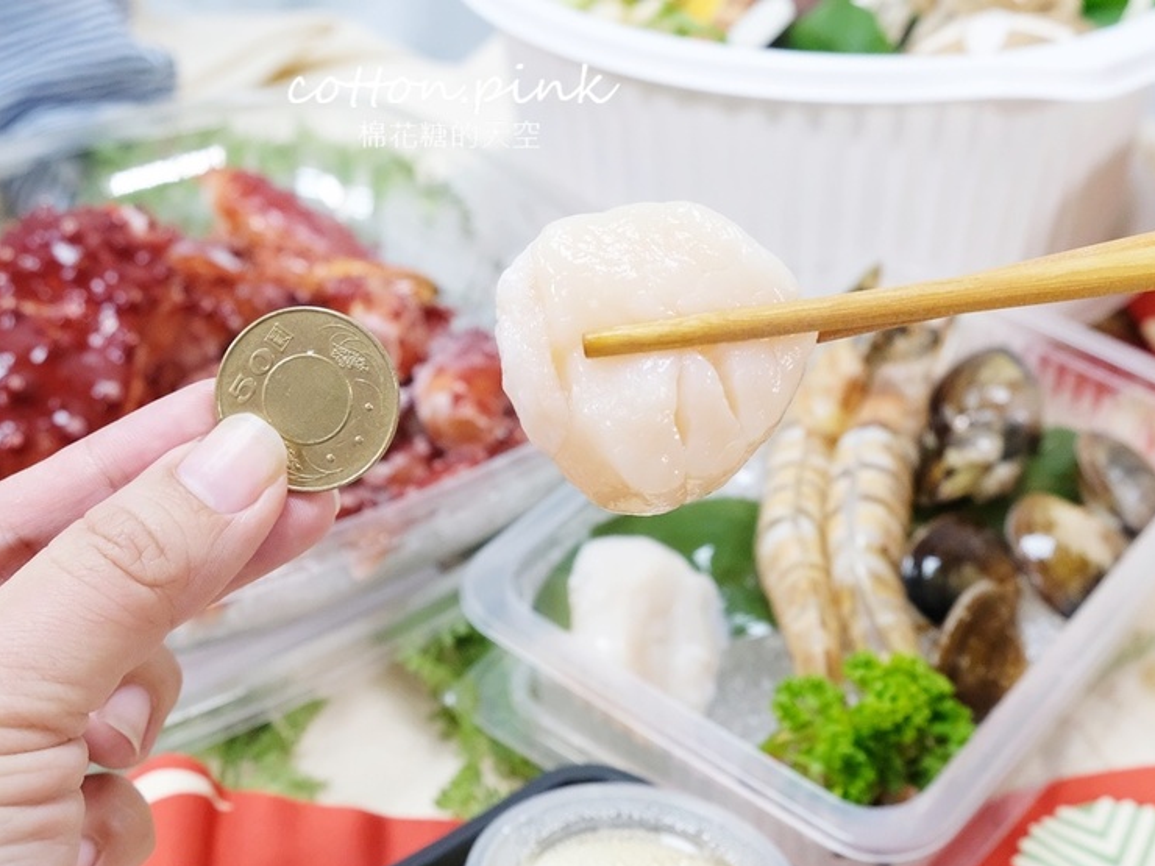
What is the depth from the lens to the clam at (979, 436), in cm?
40.0
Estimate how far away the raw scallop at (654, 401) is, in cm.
21.1
